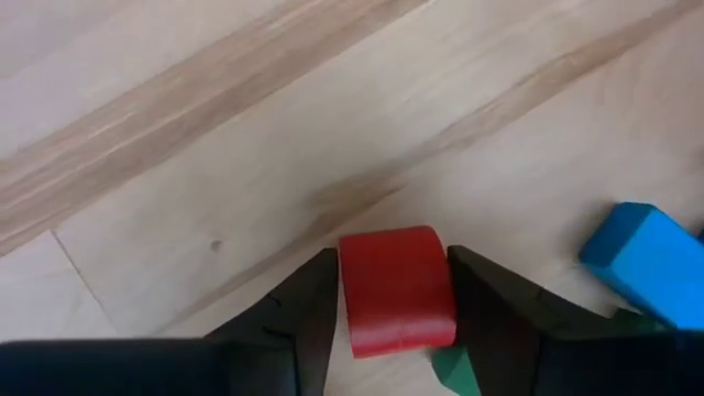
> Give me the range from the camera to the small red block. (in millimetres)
91 mm
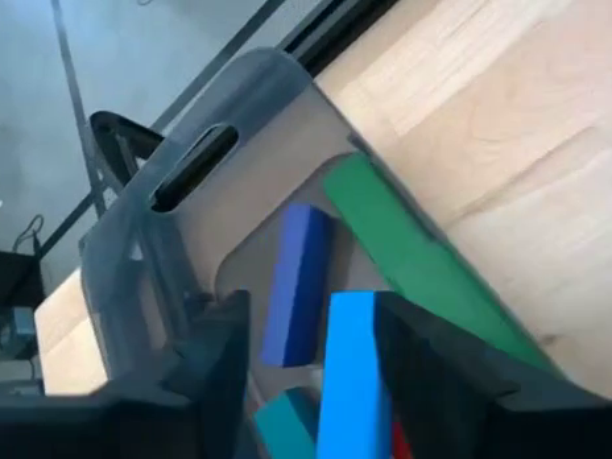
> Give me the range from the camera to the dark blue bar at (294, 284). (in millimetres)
195 mm
